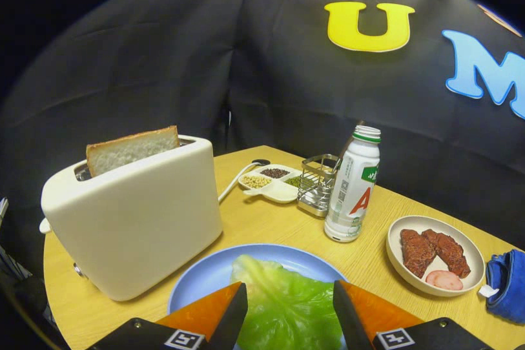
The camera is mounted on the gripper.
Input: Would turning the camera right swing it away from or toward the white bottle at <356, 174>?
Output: toward
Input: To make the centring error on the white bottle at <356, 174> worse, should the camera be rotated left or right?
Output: left
